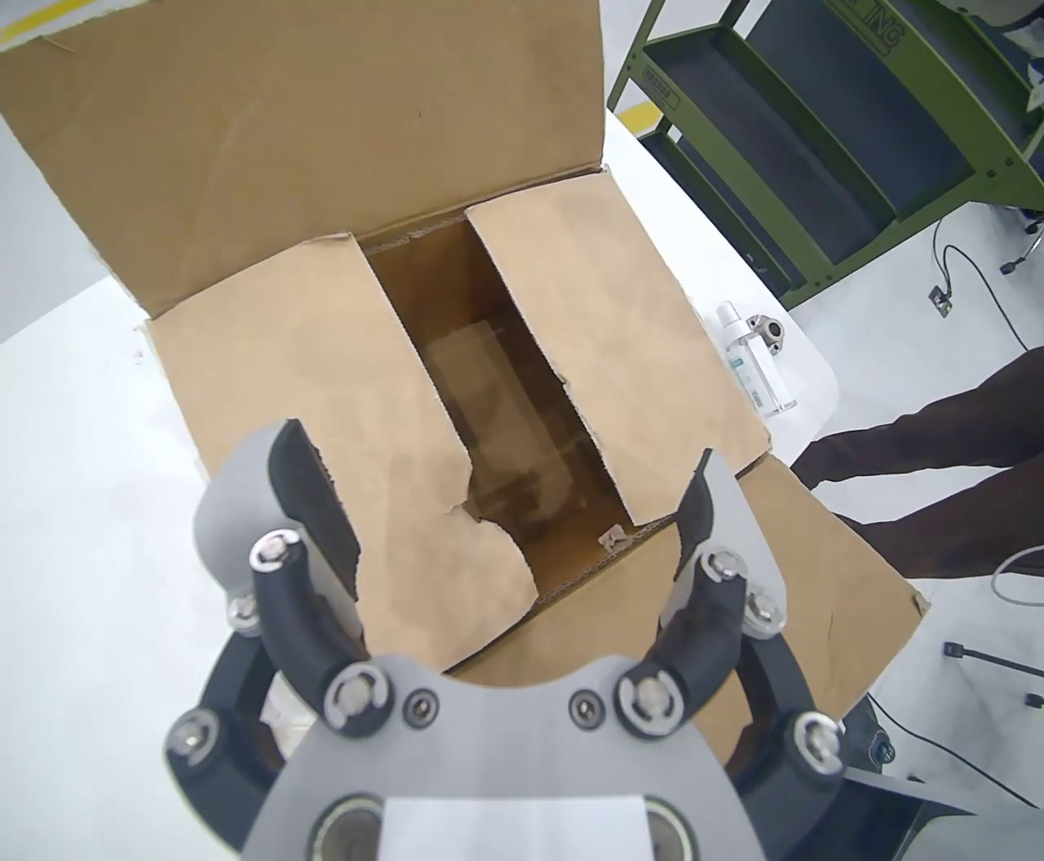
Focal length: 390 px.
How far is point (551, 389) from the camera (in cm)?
40.1
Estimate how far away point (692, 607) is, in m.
0.07
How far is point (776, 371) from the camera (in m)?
0.42
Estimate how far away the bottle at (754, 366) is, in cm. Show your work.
Actual size ≈ 14.1 cm
Endpoints: (718, 306), (782, 412)
Size in the image = √((782 − 718)² + (412 − 306)²) = 124 px
Distance = focal length × actual size ÷ size in the image = 390 × 14.1 ÷ 124 = 44.3 cm
